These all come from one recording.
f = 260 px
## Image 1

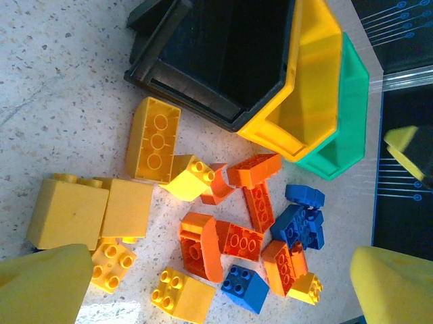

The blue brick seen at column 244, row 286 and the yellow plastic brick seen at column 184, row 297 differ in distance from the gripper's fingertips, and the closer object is the yellow plastic brick.
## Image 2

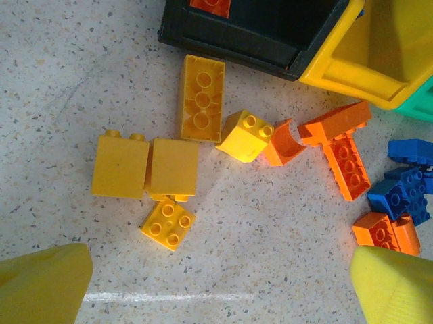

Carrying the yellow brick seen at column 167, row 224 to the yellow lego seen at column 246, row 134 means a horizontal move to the right in the frame.
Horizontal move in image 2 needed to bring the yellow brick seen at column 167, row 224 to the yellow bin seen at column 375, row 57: right.
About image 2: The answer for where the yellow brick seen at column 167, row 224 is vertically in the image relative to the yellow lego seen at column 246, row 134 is down.
